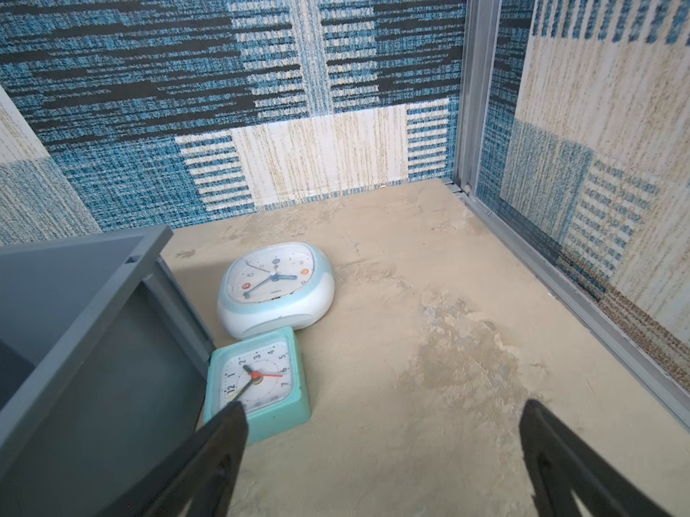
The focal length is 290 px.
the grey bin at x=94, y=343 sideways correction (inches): left 5
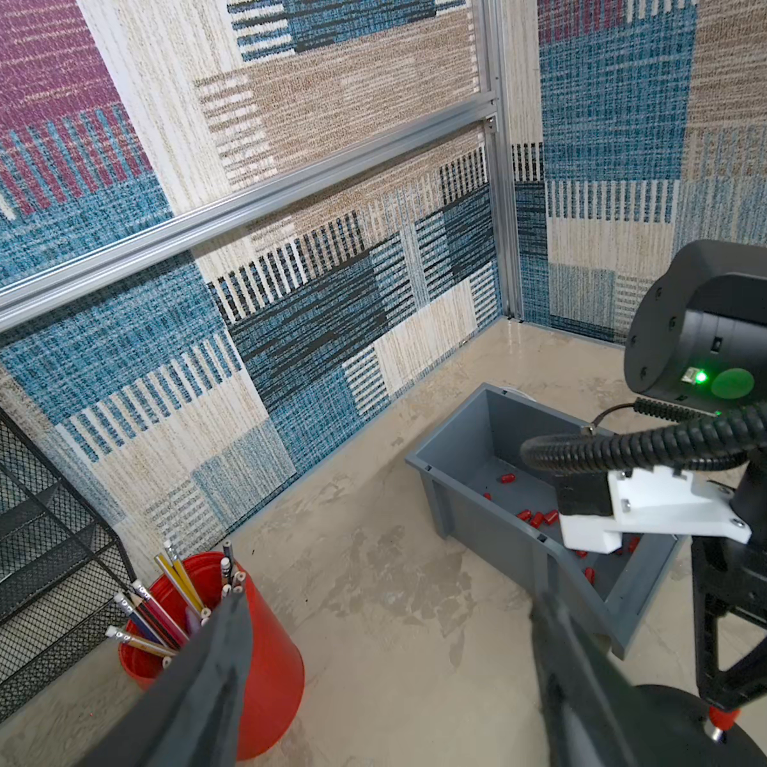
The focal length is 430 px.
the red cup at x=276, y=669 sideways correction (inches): left 4
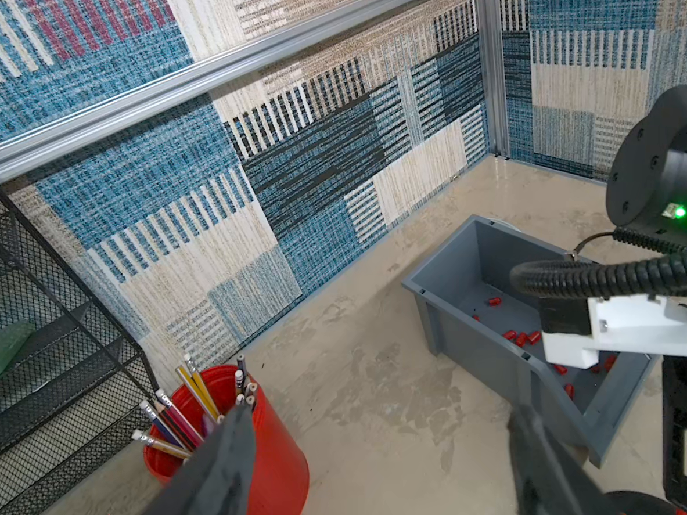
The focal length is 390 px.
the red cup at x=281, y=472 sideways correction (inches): left 4
